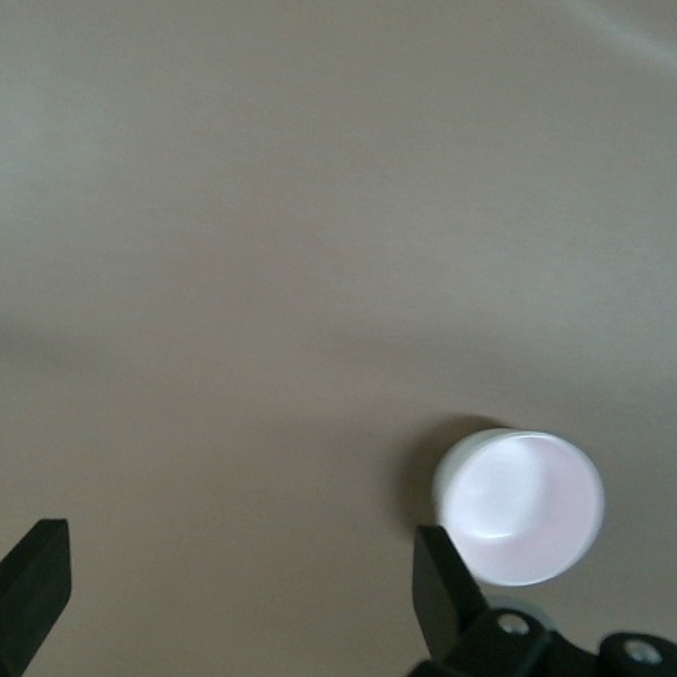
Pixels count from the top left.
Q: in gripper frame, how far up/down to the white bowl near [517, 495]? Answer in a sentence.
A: The gripper should go 9 centimetres down.
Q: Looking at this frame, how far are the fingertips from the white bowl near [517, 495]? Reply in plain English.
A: Distance from the fingertips to the white bowl near [517, 495]: 36 centimetres.
